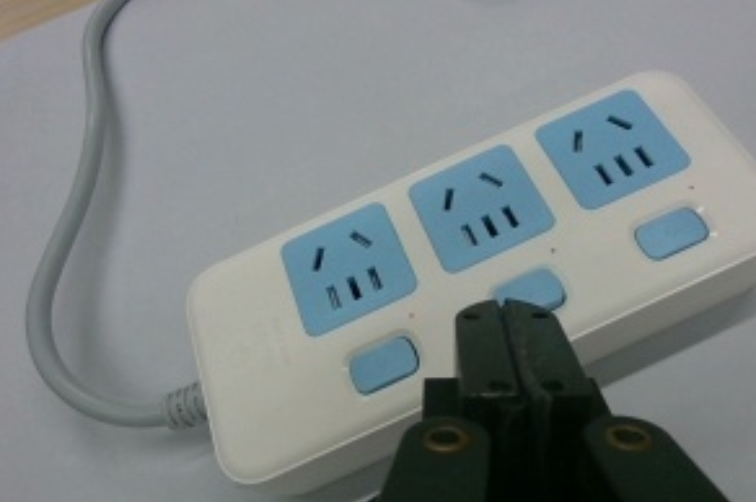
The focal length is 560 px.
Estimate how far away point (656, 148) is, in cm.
16.2
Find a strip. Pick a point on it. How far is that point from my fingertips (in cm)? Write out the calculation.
Where the fingertips would meet: at (503, 345), depth: about 11.4 cm
Strip: at (630, 275), depth: about 14.7 cm
Ahead = object depth - fingertip depth = 14.7 - 11.4 = 3.3 cm
Right of the fingertips: about 3.6 cm
Down from the fingertips: about -1.6 cm
Straight-line distance = sqrt(ahead^2 + right^2 + down^2) = sqrt(3.3^2 + 3.6^2 + (-1.6)^2) = 5.1 cm
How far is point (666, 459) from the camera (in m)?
0.067
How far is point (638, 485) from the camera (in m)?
0.063
